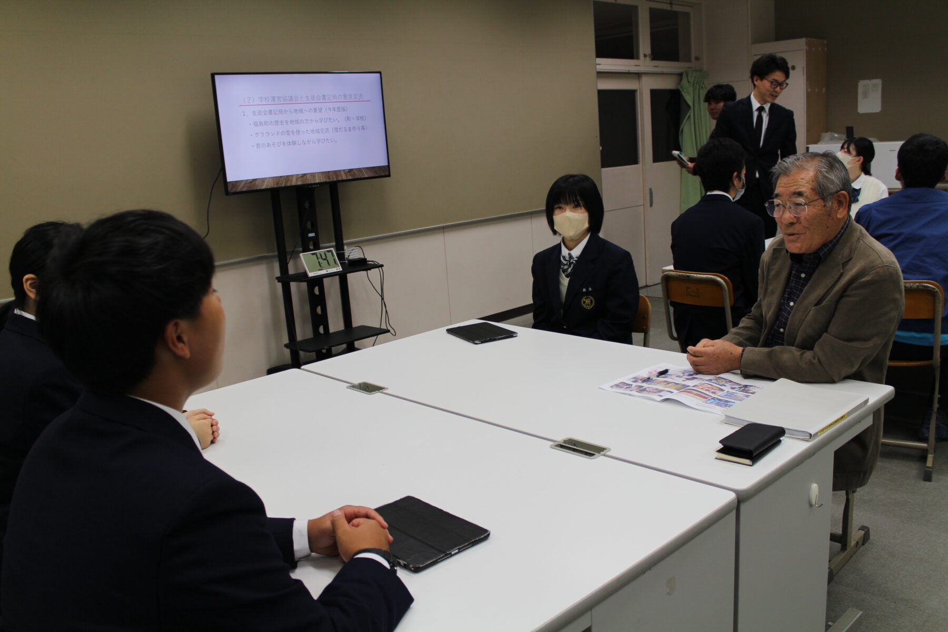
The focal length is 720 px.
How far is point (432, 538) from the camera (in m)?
1.207
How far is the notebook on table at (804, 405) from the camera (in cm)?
161.1
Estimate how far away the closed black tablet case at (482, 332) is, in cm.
259.6
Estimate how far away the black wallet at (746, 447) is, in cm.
142.4
